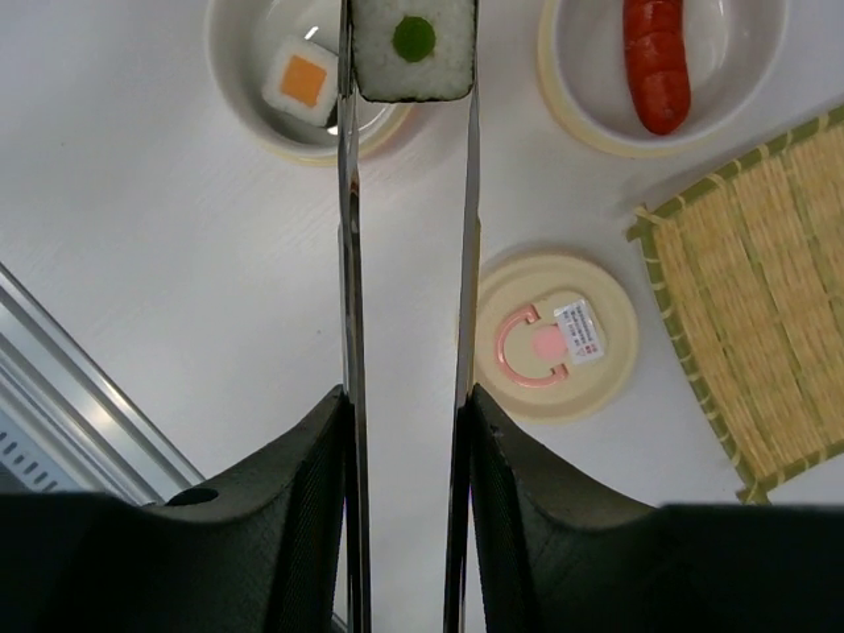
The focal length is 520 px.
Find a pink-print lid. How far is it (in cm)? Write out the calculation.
Location: (554, 396)
Endpoints: (557, 253), (557, 421)
Size in pixels = 421 − 253 = 168 px
Real size ≈ 11.2 cm
Depth = focal length × real size / size in pixels = 520 × 11.2 / 168 = 34.7 cm
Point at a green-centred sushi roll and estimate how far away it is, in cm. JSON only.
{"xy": [412, 48], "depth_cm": 16.9}
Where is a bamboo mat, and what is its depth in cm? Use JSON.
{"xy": [752, 290], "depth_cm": 31.9}
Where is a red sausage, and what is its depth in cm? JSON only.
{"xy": [656, 60], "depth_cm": 25.3}
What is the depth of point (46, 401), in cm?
40.0
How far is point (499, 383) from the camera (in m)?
0.345
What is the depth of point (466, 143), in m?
0.317
